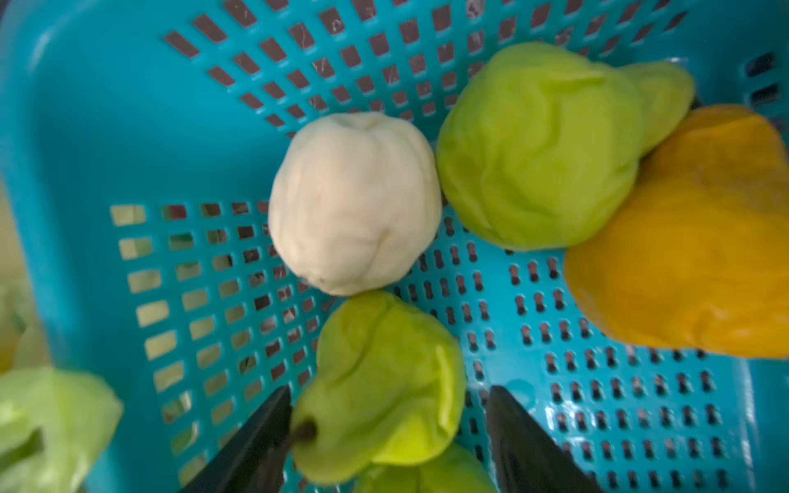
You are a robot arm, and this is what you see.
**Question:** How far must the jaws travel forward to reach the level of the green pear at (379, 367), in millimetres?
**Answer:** 8 mm

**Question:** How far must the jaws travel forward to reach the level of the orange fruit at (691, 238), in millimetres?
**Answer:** 8 mm

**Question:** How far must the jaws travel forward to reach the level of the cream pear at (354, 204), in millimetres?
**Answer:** 23 mm

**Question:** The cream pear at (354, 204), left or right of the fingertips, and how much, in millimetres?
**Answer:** Left: 12 mm

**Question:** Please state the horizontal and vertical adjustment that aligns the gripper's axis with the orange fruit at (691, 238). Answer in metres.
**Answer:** Right: 0.084 m, then up: 0.054 m

